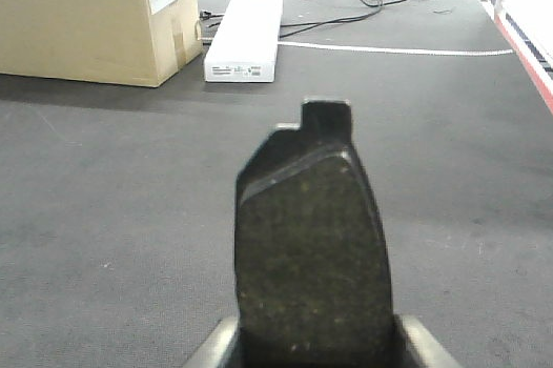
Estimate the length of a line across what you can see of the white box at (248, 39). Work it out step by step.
Real size ≈ 13.8 cm
Endpoints: (213, 39), (277, 39)
Size in pixels = 277 − 213 = 64 px
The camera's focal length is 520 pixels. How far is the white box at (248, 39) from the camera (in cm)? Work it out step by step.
Depth = focal length × real size ÷ size in pixels = 520 × 13.8 ÷ 64 = 112.1 cm
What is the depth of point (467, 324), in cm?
51.8
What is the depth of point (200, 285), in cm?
55.8
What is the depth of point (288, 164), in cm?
11.1
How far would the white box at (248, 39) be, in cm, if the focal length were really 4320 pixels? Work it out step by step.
Depth = focal length × real size ÷ size in pixels = 4320 × 13.8 ÷ 64 = 931.5 cm
